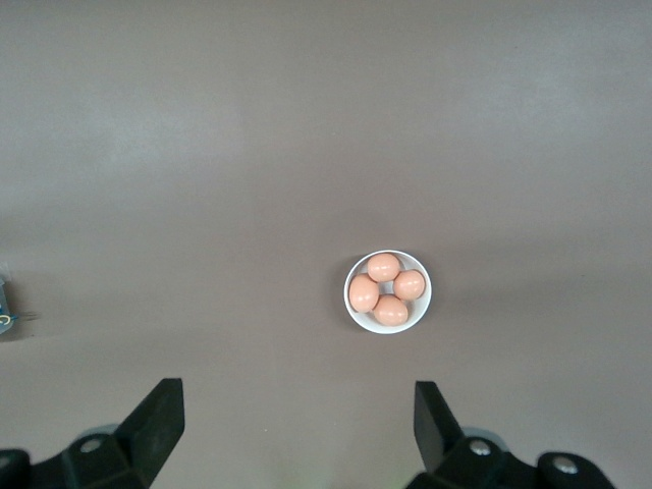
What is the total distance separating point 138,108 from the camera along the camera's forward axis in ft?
1.771

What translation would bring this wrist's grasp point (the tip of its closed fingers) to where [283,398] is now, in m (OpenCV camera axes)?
(-0.059, 0.180, 0.452)

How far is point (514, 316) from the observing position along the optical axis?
591 mm

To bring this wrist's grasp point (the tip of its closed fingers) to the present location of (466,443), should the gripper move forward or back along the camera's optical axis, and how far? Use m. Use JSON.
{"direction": "back", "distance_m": 0.057}

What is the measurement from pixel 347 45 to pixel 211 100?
0.199 metres

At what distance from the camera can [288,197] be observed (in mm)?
562

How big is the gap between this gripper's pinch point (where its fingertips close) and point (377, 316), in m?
0.388

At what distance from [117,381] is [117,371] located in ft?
0.057

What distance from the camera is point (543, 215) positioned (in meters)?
0.566

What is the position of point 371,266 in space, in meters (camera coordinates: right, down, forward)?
(0.058, 0.027, 0.533)

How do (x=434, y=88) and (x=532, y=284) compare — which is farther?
(x=532, y=284)

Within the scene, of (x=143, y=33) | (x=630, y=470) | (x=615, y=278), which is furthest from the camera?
(x=630, y=470)

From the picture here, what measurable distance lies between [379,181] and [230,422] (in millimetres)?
440

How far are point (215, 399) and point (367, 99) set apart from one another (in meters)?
0.505

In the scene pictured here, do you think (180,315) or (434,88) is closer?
(434,88)

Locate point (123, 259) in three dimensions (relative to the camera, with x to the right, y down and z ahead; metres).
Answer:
(-0.301, 0.019, 0.578)

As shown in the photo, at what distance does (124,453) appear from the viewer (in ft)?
0.362

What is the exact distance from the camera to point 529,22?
52.0 centimetres

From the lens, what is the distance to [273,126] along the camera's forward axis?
545 millimetres

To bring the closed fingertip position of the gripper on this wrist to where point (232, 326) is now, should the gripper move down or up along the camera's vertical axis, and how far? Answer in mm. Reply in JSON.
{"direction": "down", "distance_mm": 62}

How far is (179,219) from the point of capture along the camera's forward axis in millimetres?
567

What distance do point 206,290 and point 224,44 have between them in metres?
0.345

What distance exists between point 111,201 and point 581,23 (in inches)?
27.15

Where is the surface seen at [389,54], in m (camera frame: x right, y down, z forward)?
(0.083, -0.258, 0.527)

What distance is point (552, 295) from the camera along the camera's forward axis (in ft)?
1.923

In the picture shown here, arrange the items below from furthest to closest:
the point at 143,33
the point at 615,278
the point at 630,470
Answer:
1. the point at 630,470
2. the point at 615,278
3. the point at 143,33
